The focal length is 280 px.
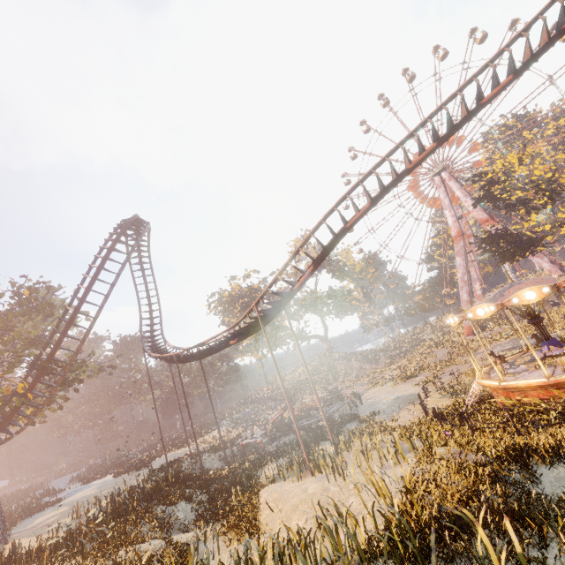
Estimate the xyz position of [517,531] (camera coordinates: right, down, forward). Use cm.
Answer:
(435, 459, 522)

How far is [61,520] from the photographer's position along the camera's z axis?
22.0m

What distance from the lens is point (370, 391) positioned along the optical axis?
31188 mm

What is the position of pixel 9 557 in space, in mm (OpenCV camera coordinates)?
(-14024, 14115, 14500)

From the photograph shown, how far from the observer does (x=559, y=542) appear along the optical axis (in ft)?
15.0

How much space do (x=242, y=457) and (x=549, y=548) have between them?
22.7m

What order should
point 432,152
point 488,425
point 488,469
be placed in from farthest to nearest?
point 432,152
point 488,425
point 488,469

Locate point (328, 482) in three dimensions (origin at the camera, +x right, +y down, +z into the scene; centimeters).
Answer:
(195, 839, 1186)

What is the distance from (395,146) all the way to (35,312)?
98.1 feet

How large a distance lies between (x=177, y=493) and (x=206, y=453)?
12574mm

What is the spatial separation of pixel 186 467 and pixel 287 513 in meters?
17.7

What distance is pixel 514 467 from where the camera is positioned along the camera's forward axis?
862 centimetres

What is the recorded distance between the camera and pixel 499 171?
30969 mm

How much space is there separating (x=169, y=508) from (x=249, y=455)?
10.8 meters

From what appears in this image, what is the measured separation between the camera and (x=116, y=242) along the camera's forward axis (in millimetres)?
22125

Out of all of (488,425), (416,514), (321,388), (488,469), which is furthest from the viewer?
(321,388)

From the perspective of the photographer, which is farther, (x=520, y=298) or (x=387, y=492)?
(x=520, y=298)

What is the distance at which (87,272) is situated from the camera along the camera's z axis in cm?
2178

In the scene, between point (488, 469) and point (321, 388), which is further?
point (321, 388)

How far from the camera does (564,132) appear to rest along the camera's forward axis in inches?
2232

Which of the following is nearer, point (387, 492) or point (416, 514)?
point (416, 514)

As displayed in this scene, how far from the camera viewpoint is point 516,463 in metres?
8.59

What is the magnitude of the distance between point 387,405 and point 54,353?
2544 cm
